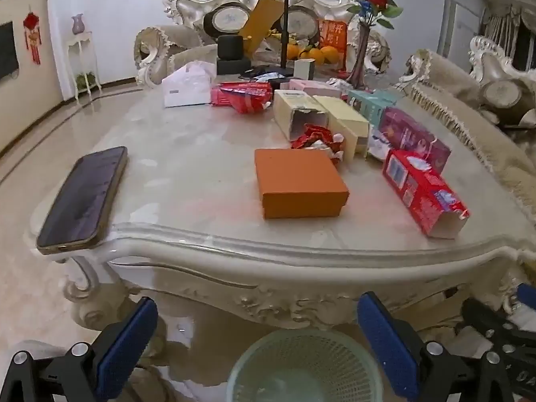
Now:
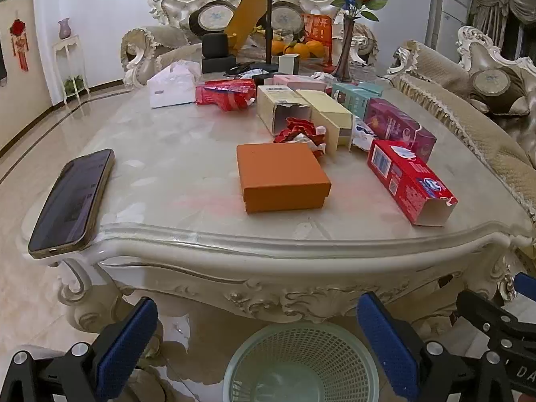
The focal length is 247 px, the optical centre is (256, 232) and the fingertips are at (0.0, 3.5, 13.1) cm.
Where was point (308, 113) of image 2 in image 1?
[325, 120]
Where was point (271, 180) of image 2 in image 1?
[289, 186]
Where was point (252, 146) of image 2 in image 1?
[270, 151]
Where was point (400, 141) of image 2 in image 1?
[415, 152]
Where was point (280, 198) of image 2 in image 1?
[298, 205]
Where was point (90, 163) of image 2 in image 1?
[102, 160]
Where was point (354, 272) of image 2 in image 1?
[366, 281]
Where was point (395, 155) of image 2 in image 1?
[410, 166]
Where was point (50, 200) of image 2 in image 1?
[60, 196]
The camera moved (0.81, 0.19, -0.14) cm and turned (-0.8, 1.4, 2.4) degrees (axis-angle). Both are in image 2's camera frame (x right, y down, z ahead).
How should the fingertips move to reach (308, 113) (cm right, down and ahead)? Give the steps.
Match in image 1: (325, 120)
Lens distortion: too large to triangulate
Depth ≈ 27.9 cm
Right of the camera ≈ 6.5 cm
Down from the camera ≈ -14.9 cm
From the fingertips = (right, down, depth) - fingertips = (6.5, -14.9, 27.9) - (0.0, 3.5, 13.1) = (6.5, -18.4, 14.8) cm
Between the fingers? no
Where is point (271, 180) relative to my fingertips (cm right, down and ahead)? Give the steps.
Match in image 1: (289, 186)
Lens distortion: small
Corrected for the turn = (289, 186) rotated by (0.8, -1.4, -2.4) degrees = (281, 181)
Disparity in x = 281 - 271 = 10 px
Pixels from centre = 281 - 256 = 25 px
Depth = (focal length · move right - pixels from centre · move ahead) / disparity = (247 · 0.81 - 25 · (-0.14)) / 10 = (200.07 - (-3.5)) / 10 = 203.57 / 10 = 20.4 cm
Right of the camera = (x - centre x) · depth / focal length = (271 - 256) · 20.4 / 247 = 1.2 cm
Down from the camera = (y - centre y) · depth / focal length = (180 - 232) · 20.4 / 247 = -4.3 cm
From the fingertips = (right, down, depth) - fingertips = (1.2, -4.3, 20.4) - (0.0, 3.5, 13.1) = (1.2, -7.8, 7.3) cm
Between the fingers? no
